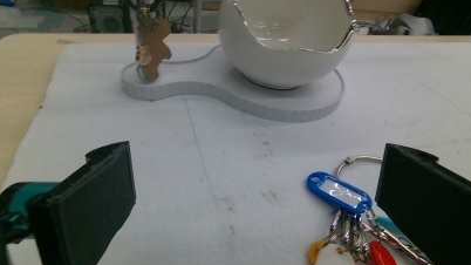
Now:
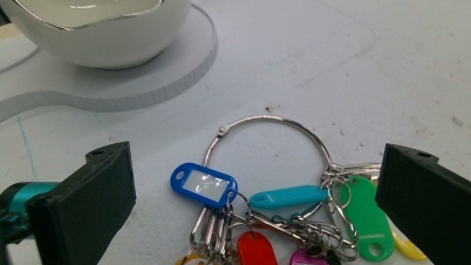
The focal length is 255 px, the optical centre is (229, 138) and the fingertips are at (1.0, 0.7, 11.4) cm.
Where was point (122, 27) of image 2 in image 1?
[301, 58]
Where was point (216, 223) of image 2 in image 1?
[351, 224]
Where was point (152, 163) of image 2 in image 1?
[290, 164]
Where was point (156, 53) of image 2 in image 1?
[297, 85]
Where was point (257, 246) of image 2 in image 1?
[387, 254]
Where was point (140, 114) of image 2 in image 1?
[278, 125]
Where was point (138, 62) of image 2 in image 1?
[283, 87]
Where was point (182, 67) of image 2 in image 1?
[318, 101]
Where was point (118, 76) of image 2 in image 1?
[264, 92]
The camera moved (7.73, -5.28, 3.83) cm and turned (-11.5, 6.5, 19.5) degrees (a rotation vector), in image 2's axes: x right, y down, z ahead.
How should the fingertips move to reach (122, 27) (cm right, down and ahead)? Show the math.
Same point in image 1: (301, 58)
Lens distortion: small
With the camera's turn undone = (301, 58) rotated by (11.5, -6.5, -19.5) degrees = (235, -16)
Parallax in x = 235 - 122 = 113 px
Pixels from centre = 235 - 229 = 6 px
Depth = (focal length · move right - pixels from centre · move ahead) / parallax = (255 · 7.73 - 6 · 3.83) / 113 = (1971.15 - 22.98) / 113 = 1948.17 / 113 = 17.2 cm
Right of the camera = (x - centre x) · depth / focal length = (122 - 229) · 17.2 / 255 = -7.2 cm
Down from the camera = (y - centre y) · depth / focal length = (27 - 138) · 17.2 / 255 = -7.5 cm
From the fingertips = (right, down, depth) - fingertips = (-7.2, -7.5, 17.2) - (1.0, 0.7, 11.4) = (-8.2, -8.2, 5.8) cm
Would closing now pinch that exact spot? no
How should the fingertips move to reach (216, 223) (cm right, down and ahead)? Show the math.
Same point in image 1: (351, 224)
Lens distortion: small
With the camera's turn undone = (351, 224) rotated by (11.5, -6.5, -19.5) degrees = (326, 131)
Parallax in x = 326 - 216 = 110 px
Pixels from centre = 326 - 229 = 97 px
Depth = (focal length · move right - pixels from centre · move ahead) / parallax = (255 · 7.73 - 97 · 3.83) / 110 = (1971.15 - 371.51) / 110 = 1599.64 / 110 = 14.5 cm
Right of the camera = (x - centre x) · depth / focal length = (216 - 229) · 14.5 / 255 = -0.7 cm
Down from the camera = (y - centre y) · depth / focal length = (223 - 138) · 14.5 / 255 = 4.8 cm
From the fingertips = (right, down, depth) - fingertips = (-0.7, 4.8, 14.5) - (1.0, 0.7, 11.4) = (-1.7, 4.1, 3.1) cm
Would closing now pinch that exact spot? no
